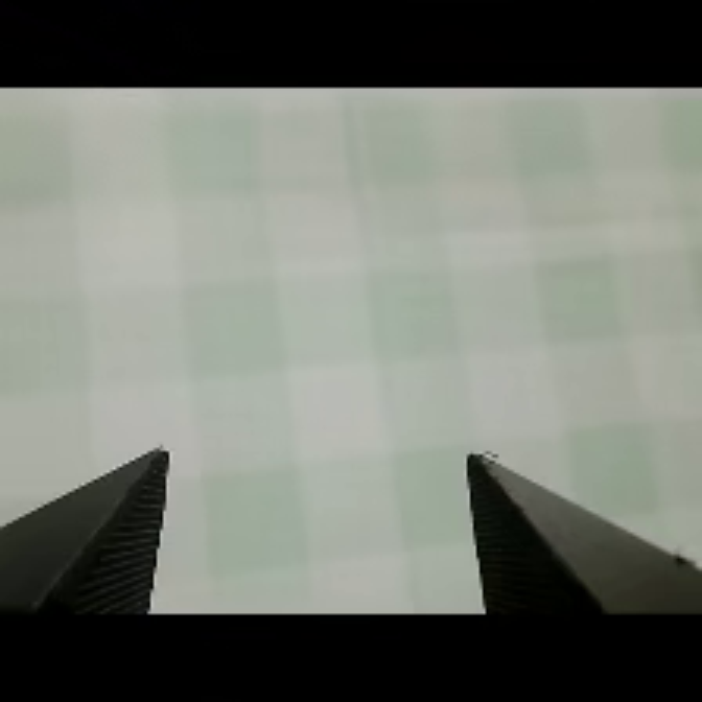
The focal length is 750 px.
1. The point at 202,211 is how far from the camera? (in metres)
0.313 metres
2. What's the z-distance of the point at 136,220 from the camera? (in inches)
12.1 inches
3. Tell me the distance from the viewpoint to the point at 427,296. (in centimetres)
32.4 centimetres
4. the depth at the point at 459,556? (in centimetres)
30.7 centimetres
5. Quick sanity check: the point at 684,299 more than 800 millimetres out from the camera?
No
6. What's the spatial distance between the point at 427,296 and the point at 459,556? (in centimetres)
10.9 centimetres
